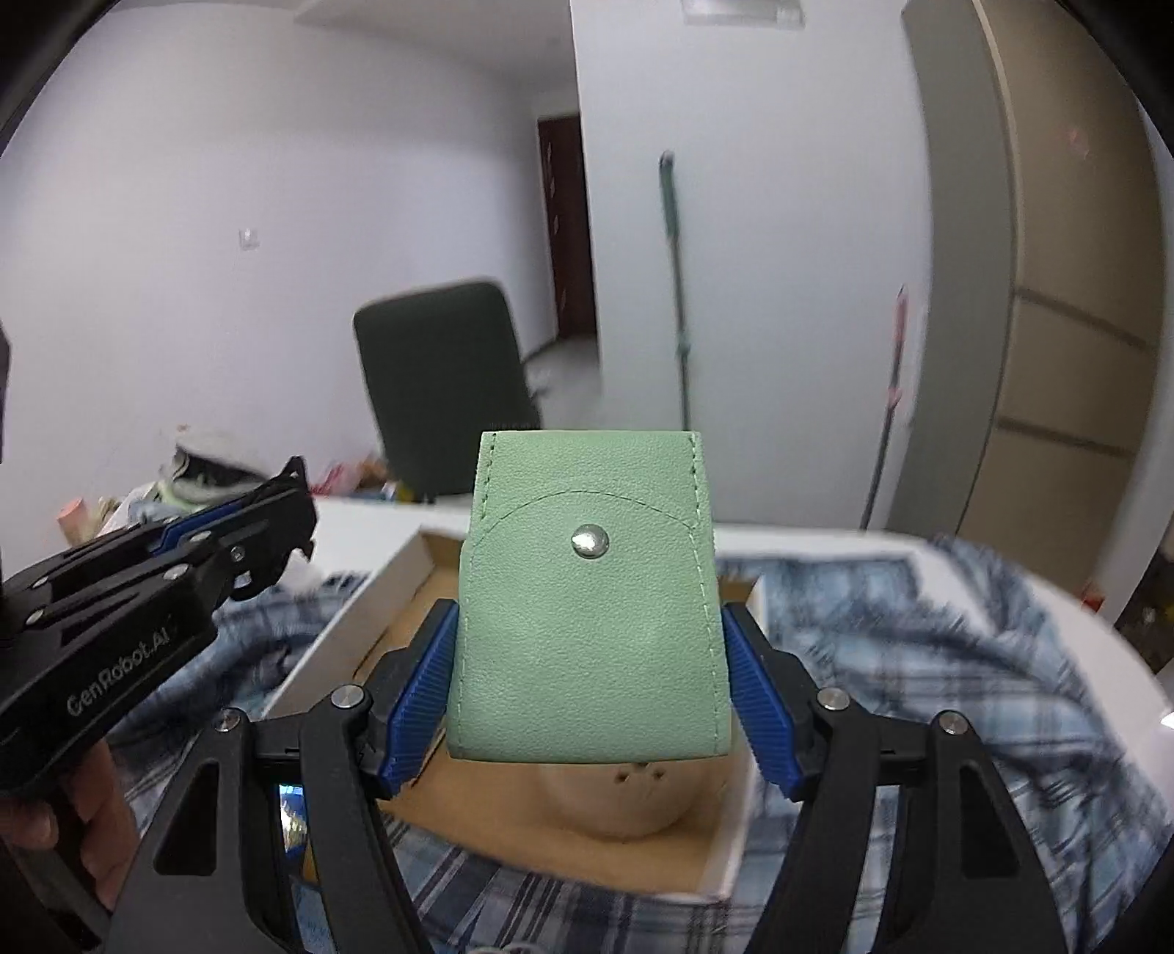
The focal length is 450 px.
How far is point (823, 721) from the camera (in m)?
0.065
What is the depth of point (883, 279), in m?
0.908
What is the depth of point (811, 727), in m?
0.065
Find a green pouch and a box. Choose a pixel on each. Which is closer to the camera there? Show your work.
Green pouch: at (585, 657), depth ≈ 10.2 cm
Box: at (495, 809), depth ≈ 18.0 cm
Compare the depths: 10.2 < 18.0
Closer: green pouch
